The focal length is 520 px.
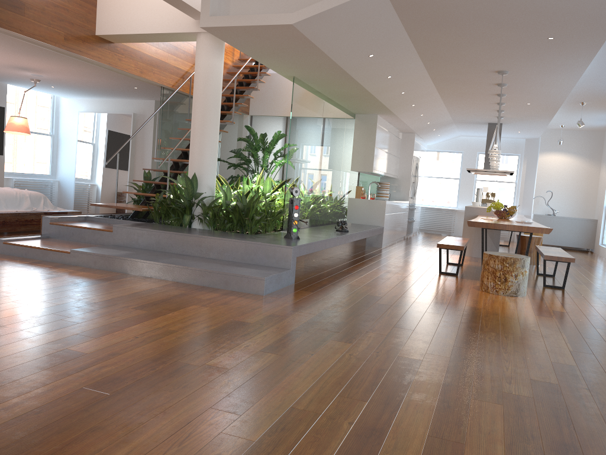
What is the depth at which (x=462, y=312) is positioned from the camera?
14.4 feet

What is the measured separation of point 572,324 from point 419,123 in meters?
6.52

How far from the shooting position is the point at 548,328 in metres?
4.06

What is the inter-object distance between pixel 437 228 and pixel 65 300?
442 inches

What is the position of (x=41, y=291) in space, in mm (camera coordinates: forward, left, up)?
(3970, 1977, -481)

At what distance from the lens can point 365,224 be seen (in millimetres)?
9138

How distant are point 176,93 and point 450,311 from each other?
576cm

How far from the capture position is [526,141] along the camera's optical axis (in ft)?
41.9

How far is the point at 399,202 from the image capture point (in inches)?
404

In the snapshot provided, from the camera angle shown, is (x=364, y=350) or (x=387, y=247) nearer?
(x=364, y=350)

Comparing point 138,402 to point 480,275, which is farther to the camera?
point 480,275

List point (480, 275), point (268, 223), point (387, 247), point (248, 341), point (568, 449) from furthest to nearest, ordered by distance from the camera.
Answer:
point (387, 247)
point (480, 275)
point (268, 223)
point (248, 341)
point (568, 449)

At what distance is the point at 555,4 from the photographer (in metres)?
4.14

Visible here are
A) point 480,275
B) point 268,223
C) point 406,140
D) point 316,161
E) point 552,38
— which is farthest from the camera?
point 406,140

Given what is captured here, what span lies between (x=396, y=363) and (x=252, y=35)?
3.24 m

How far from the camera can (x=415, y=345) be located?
3311mm

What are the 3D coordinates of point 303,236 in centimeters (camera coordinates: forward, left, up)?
(604, -1, -11)

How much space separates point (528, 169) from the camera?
42.0 ft

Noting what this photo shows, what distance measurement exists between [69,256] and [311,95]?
3.66 m

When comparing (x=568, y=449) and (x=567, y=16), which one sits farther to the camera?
(x=567, y=16)

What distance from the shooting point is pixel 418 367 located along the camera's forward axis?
2894mm

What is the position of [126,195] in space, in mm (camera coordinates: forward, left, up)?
(10105, 3401, 621)

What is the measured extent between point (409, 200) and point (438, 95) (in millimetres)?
3522
